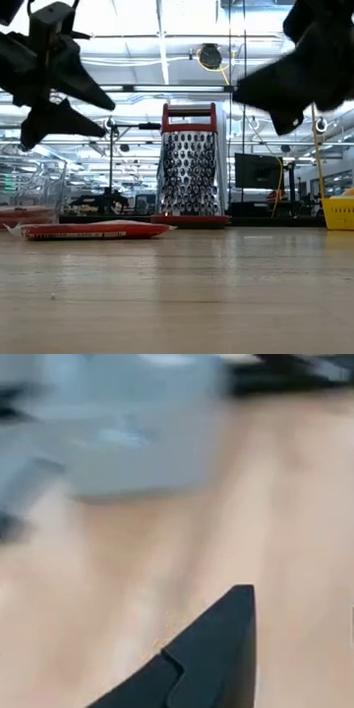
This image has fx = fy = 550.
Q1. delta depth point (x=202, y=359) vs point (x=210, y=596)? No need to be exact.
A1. About 8 inches

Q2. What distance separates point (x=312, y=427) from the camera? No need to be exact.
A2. About 19 inches

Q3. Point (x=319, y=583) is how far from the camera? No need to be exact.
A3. About 13 inches

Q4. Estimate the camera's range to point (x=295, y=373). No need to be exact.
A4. About 22 inches

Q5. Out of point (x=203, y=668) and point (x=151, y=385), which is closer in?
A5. Point (x=203, y=668)

